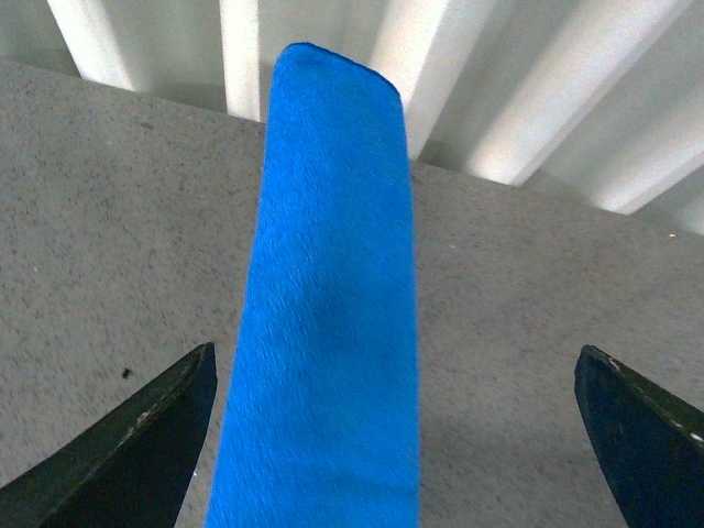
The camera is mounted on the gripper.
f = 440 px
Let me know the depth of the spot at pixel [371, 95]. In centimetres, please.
30.8 cm
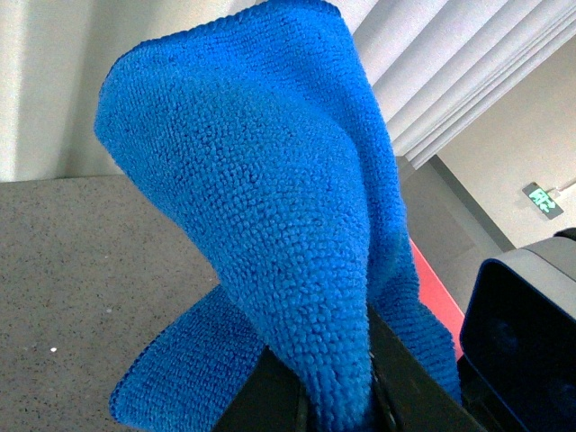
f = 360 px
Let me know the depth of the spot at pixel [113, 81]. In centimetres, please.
10.8 cm
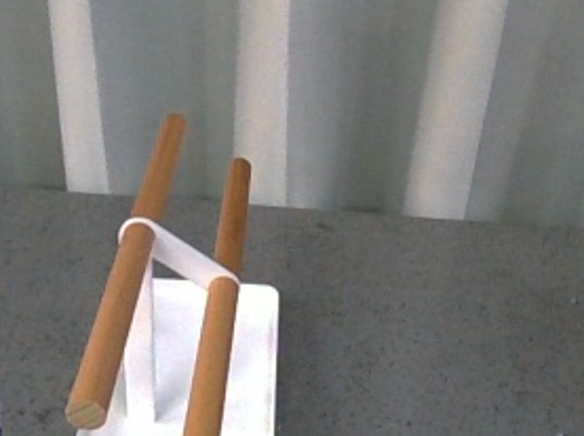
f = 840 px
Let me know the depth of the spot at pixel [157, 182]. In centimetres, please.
42.1 cm
